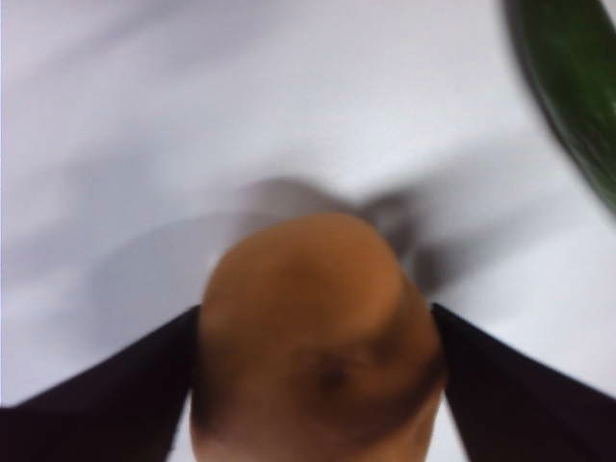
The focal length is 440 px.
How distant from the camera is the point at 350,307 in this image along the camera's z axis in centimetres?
9.6

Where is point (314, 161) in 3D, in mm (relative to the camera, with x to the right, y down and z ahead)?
(0, -23, 144)

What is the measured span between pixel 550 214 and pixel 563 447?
0.100 metres

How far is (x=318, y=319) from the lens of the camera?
9.4cm

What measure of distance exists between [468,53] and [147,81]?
101 mm

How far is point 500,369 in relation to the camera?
0.298 ft

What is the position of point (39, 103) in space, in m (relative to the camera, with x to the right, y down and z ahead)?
(-0.085, -0.040, 0.135)

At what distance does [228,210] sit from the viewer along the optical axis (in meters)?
0.146

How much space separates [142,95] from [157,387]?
3.46 inches

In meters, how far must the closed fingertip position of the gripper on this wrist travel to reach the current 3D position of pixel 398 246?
0.041

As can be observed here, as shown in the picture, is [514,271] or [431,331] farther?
[514,271]

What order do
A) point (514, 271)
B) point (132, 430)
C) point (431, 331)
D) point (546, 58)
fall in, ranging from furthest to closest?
point (514, 271) > point (546, 58) > point (431, 331) > point (132, 430)

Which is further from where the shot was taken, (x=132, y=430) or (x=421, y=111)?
(x=421, y=111)

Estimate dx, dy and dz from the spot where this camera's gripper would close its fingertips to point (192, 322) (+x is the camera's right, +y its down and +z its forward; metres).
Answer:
(-0.033, -0.002, -0.014)

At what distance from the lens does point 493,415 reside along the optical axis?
9.4 cm

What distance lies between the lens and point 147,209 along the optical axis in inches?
5.67

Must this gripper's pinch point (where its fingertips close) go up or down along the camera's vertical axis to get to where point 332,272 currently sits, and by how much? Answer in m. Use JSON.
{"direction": "up", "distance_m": 0.018}

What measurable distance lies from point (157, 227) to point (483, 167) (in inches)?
4.38

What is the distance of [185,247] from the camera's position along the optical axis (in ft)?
0.484

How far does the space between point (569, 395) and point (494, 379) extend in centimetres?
1.5

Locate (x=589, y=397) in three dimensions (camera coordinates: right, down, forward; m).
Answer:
(0.049, 0.030, 0.079)

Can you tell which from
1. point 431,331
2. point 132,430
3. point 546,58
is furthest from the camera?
point 546,58

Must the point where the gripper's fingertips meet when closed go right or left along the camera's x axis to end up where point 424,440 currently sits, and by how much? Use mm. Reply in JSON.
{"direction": "right", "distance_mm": 26}

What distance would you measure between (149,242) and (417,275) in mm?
92

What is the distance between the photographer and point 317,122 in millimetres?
142

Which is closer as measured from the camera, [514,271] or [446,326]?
[446,326]

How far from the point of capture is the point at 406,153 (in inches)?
5.73
